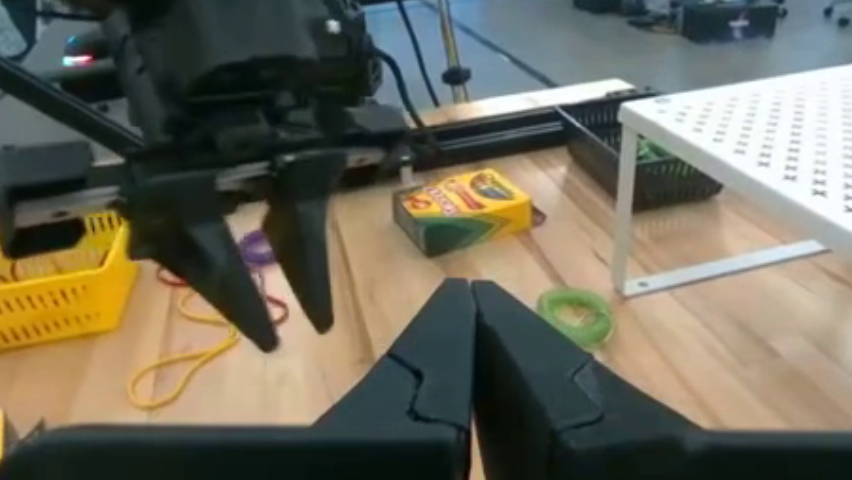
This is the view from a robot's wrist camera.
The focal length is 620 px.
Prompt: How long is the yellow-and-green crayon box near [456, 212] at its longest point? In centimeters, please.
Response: 10.6 cm.

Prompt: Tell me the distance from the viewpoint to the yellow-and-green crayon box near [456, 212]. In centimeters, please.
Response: 49.0 cm.

